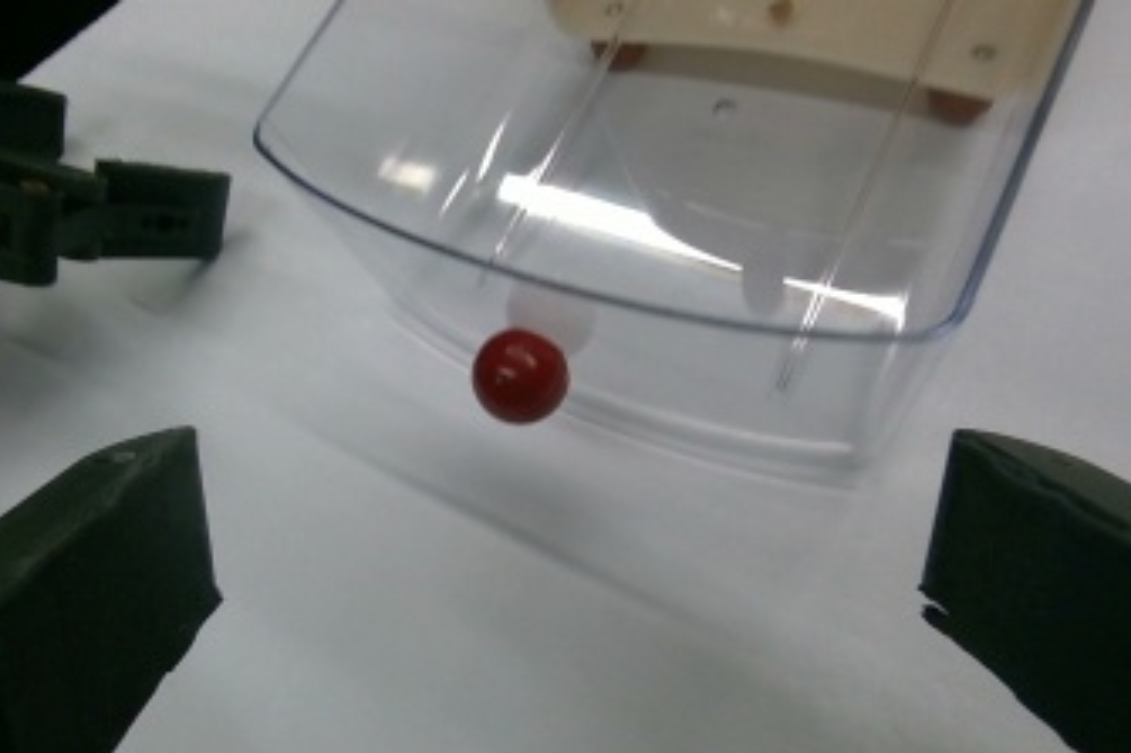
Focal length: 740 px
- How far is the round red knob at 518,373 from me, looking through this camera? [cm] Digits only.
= 12.8
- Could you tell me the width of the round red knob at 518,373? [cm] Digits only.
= 1.7
